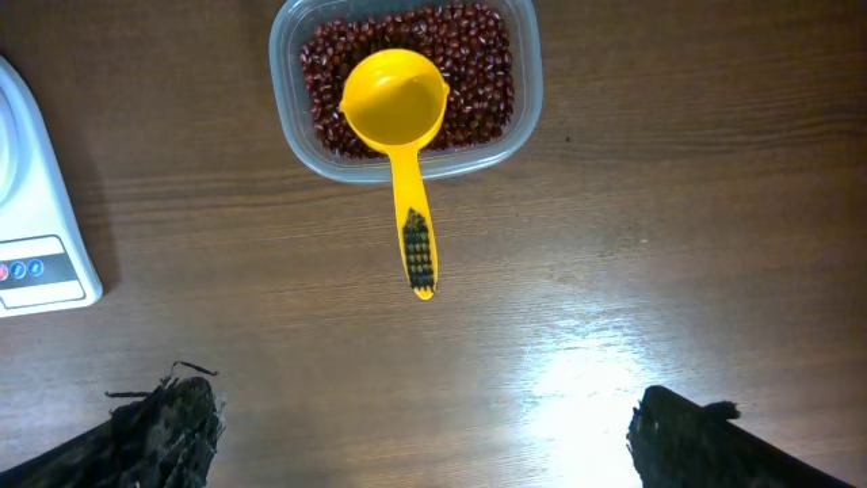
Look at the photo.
What is the remaining forward travel for the fingers to reach the white scale located at (49, 282)?
Answer: 22.7 centimeters
How far across, left or right, is the yellow scoop located at (396, 92) from the jaws?
Answer: 2.3 centimeters to the left
What's the approach-axis offset to the yellow scoop located at (396, 92) from the fingertips?
Answer: 22.3 centimeters
My fingers vs the white scale located at (49, 282): how far apart, left to right?
Answer: 30.3 centimeters to the left
